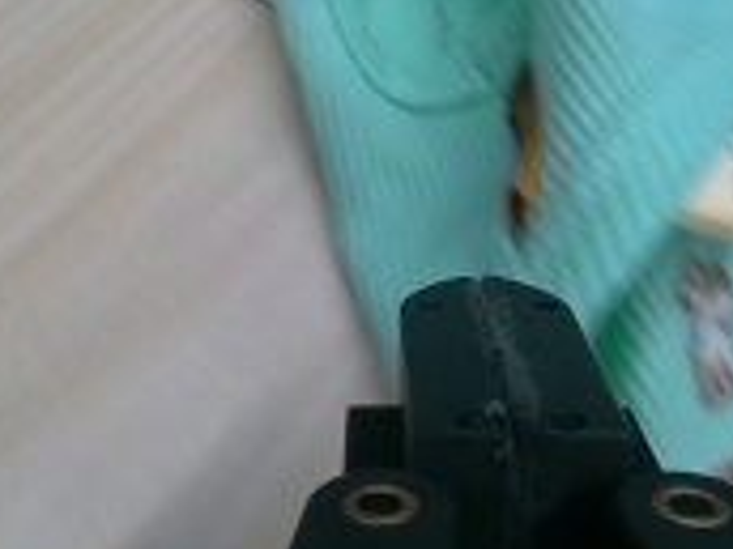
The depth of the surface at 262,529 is 15 cm.
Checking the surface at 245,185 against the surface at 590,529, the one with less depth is the surface at 590,529.
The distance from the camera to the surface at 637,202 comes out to 14 cm.
